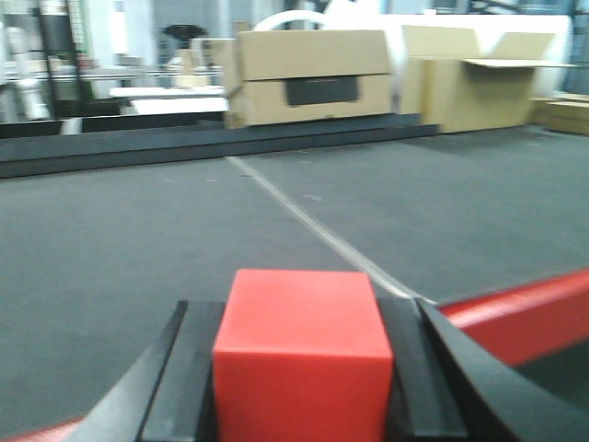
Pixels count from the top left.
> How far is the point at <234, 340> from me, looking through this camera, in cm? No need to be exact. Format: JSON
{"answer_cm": 9}
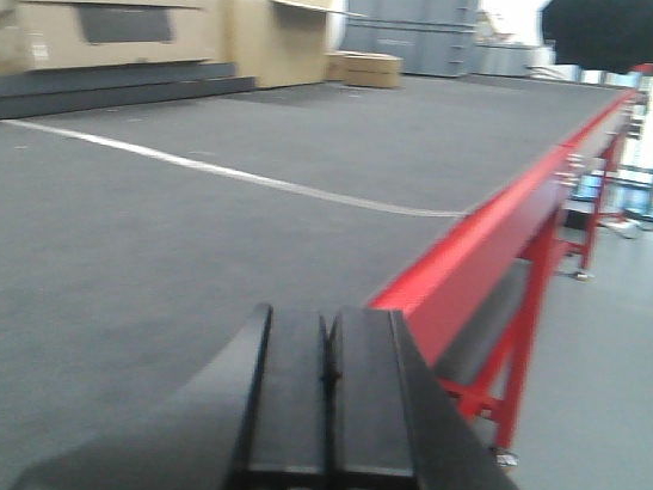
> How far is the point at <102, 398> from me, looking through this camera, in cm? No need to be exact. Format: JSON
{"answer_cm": 34}
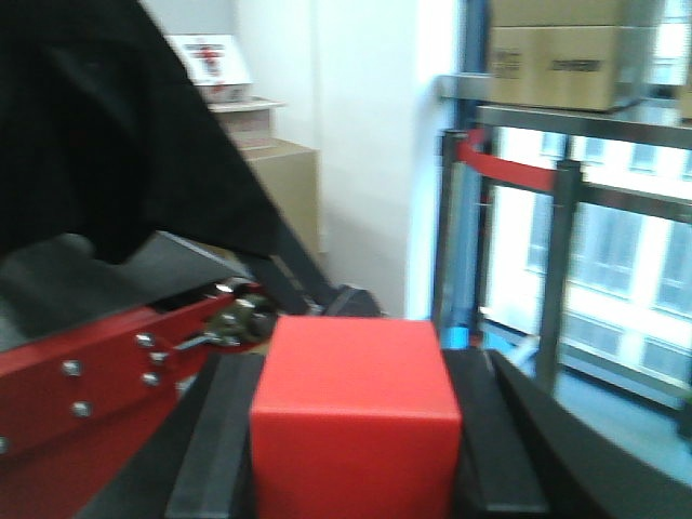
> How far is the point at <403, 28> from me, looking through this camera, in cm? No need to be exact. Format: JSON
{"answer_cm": 162}
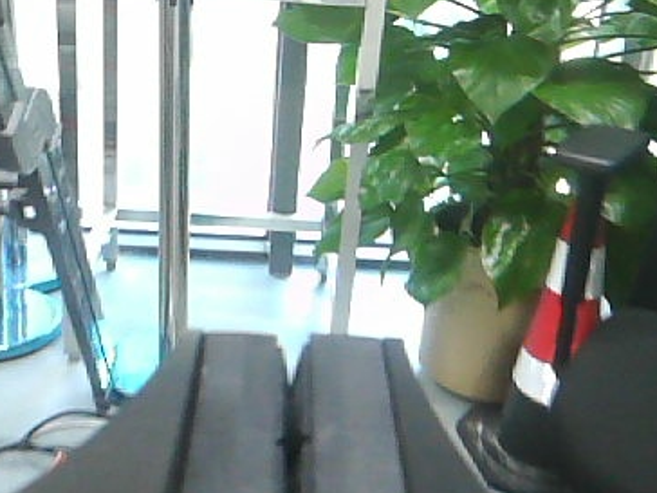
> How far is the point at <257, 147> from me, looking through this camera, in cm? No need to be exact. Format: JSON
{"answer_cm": 229}
